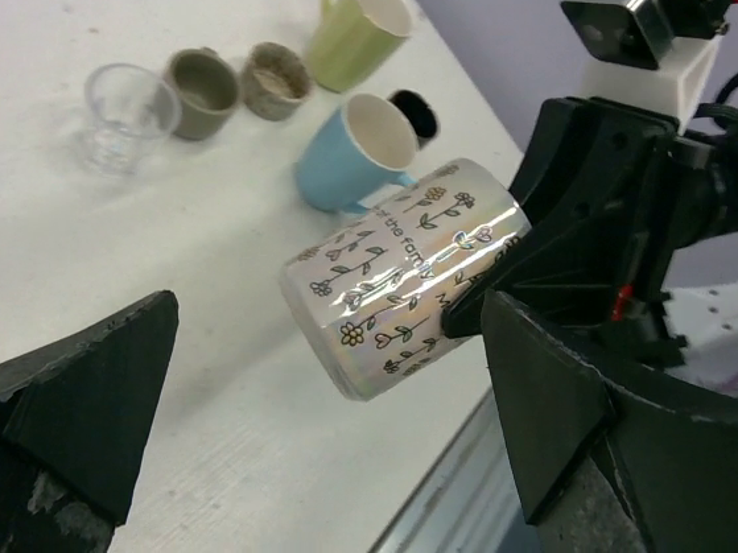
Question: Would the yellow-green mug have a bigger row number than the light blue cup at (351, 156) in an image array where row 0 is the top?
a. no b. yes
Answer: a

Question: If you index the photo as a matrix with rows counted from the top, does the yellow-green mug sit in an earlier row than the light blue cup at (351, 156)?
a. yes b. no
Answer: a

